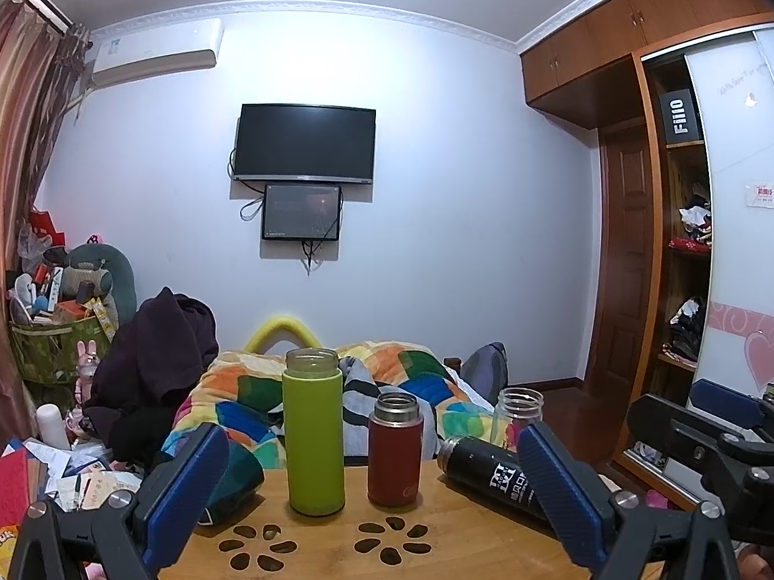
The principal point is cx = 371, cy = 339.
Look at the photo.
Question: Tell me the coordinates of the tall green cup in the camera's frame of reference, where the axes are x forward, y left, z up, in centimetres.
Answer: (32.3, 5.9, -4.9)

